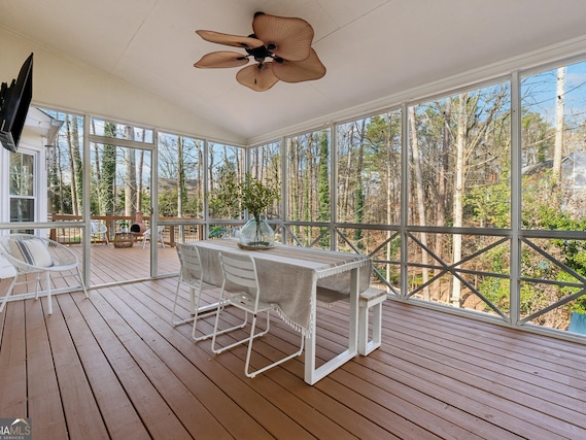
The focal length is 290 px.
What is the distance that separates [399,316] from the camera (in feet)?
10.3

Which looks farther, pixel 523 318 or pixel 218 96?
pixel 218 96

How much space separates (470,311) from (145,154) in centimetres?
494

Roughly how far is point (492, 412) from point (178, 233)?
468cm

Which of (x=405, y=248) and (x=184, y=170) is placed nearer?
(x=405, y=248)

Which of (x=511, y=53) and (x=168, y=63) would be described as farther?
(x=168, y=63)

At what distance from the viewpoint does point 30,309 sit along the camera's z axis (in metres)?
3.21

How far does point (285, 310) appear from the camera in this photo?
2000 mm

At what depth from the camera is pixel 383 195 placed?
449 centimetres

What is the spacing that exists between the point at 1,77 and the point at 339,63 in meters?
3.85

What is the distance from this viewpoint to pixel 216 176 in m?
5.42

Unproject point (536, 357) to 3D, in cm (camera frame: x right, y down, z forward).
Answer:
(191, 107, 225)

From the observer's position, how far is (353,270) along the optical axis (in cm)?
215

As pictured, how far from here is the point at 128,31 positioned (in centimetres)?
315

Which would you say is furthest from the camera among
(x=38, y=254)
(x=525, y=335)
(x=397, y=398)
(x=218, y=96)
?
(x=218, y=96)

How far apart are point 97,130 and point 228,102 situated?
1.88m

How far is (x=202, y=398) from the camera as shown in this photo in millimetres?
1738

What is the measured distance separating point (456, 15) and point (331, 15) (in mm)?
1025

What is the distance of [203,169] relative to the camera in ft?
17.1

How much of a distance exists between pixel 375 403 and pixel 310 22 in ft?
9.96

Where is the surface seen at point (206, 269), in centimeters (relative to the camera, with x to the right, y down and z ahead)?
(-81, 46, 271)

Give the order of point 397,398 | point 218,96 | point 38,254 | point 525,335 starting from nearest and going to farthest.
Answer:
point 397,398 → point 525,335 → point 38,254 → point 218,96

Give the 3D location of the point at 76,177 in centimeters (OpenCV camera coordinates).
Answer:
(-296, -58, 400)
